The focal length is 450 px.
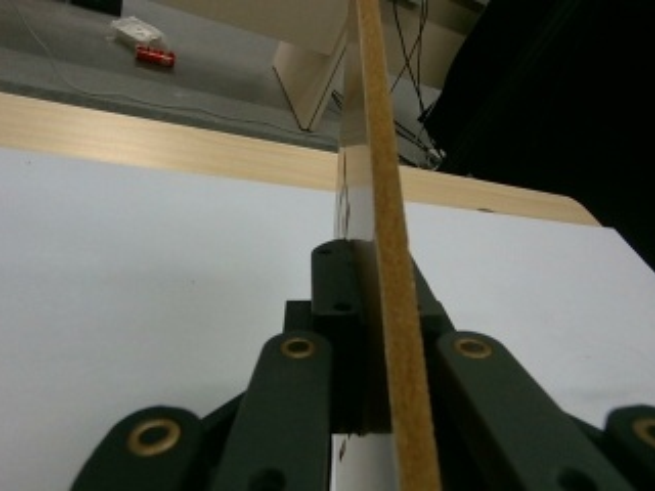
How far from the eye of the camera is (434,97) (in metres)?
1.891

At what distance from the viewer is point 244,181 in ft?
1.148

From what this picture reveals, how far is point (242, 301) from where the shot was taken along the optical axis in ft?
0.885

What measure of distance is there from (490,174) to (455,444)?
1736 millimetres

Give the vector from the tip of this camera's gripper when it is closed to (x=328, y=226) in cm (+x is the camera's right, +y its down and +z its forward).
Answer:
(-0.7, -2.3, 24.1)

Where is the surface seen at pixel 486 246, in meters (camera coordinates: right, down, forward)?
(0.155, 0.001, 0.435)

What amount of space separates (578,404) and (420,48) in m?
1.630

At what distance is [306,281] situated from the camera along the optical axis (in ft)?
0.997

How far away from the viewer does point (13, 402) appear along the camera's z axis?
183 mm

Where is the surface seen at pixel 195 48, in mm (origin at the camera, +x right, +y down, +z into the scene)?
(-609, -911, 2026)

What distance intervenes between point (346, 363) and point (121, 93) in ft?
5.654

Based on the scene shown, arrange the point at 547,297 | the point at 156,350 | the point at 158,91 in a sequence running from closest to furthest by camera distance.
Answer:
1. the point at 156,350
2. the point at 547,297
3. the point at 158,91

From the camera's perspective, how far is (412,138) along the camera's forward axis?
227.5cm

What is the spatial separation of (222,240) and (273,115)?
5.525ft

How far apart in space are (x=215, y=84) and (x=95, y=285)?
1806 mm

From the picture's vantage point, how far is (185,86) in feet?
5.728

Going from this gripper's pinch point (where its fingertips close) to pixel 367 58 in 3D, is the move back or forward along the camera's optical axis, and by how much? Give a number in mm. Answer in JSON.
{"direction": "back", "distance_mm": 23}

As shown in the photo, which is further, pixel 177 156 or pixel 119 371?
pixel 177 156

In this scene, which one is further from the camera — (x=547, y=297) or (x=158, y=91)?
(x=158, y=91)

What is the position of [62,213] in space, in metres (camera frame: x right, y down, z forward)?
(-0.157, -0.019, 0.259)

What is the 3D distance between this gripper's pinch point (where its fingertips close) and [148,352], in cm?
15.4

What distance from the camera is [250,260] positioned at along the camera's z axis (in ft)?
0.968

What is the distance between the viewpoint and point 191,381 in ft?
0.728

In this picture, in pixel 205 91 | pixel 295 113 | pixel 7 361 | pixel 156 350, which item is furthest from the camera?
pixel 295 113

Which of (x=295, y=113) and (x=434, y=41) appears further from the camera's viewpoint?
(x=295, y=113)

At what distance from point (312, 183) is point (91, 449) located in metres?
0.295

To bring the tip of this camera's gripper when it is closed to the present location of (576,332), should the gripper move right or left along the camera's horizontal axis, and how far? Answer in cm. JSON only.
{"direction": "right", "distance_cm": 21.3}
